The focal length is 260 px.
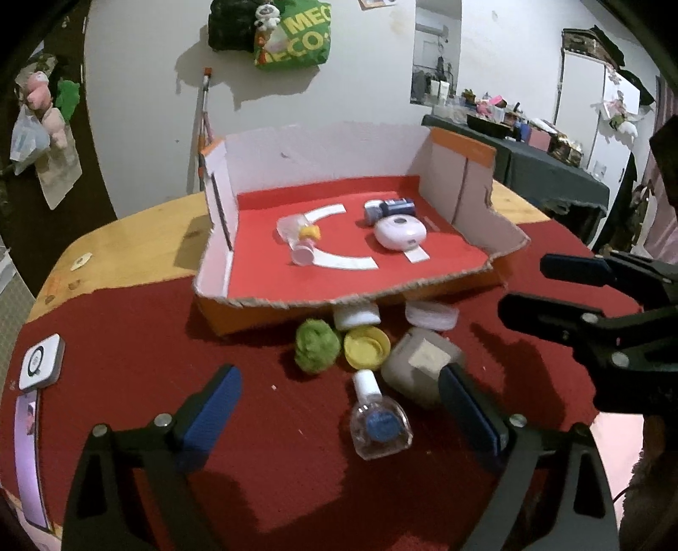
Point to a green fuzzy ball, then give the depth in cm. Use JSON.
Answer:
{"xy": [317, 346], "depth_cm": 14.8}

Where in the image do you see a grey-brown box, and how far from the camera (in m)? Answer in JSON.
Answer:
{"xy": [420, 365], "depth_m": 0.149}

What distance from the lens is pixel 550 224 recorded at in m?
0.347

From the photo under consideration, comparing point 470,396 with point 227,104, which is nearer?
point 470,396

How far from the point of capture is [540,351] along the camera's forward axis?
17.0 centimetres

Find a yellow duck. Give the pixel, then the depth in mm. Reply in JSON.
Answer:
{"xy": [303, 235], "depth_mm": 245}

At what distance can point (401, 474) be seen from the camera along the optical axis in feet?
0.386

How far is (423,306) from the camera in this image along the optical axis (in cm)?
18.3

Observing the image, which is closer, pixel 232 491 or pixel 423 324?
pixel 232 491

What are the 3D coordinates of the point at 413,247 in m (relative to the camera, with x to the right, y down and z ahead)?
(0.076, -0.047, 0.257)

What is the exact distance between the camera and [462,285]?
0.204 meters

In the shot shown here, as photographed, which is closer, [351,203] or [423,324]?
[423,324]

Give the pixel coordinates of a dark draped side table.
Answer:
(551, 170)

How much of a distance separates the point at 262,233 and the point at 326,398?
199mm

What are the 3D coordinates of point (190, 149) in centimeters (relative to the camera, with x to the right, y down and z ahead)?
(-75.1, -72.4, 100.3)

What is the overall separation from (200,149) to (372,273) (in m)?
1.154

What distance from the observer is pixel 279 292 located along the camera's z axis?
210mm

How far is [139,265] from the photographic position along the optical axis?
0.837 feet

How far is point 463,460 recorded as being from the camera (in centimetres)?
12.0

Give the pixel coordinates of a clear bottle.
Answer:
(377, 420)

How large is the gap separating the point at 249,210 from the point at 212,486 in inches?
11.99

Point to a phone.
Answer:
(28, 449)

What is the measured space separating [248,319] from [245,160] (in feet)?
0.709
